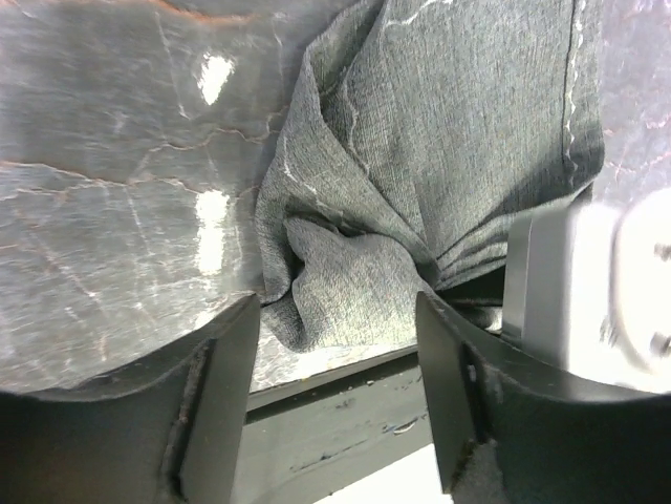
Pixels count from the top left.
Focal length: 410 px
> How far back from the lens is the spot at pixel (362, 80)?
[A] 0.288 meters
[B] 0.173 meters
B
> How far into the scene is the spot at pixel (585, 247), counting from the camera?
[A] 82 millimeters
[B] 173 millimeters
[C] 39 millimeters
A
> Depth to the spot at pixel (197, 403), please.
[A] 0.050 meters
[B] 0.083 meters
B
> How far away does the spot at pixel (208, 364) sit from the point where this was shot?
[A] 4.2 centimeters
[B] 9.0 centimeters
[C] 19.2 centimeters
B
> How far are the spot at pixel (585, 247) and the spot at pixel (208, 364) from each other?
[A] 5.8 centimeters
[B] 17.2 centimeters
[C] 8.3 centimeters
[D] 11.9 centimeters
C
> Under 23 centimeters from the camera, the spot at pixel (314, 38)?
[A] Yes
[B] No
A
